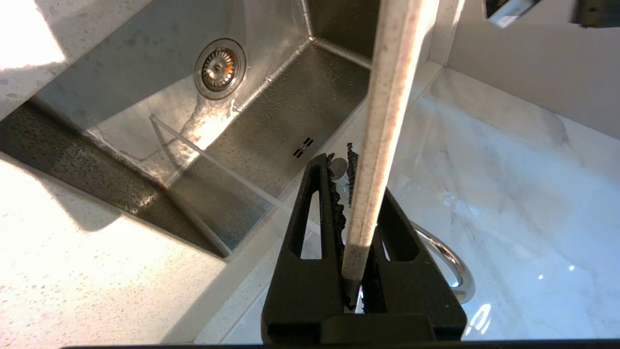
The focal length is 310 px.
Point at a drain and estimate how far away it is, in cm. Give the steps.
Pixel: (220, 63)
Edge pixels: (206, 97), (234, 41)
Size in the image = sqrt((234 - 206)**2 + (97 - 41)**2) = 63 px
True size ~ 11.3 cm
Depth = focal length * true size / size in the image = 310 * 11.3 / 63 = 55.6 cm
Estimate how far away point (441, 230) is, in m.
0.605
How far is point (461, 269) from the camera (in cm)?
47.1
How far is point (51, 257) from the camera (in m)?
0.267
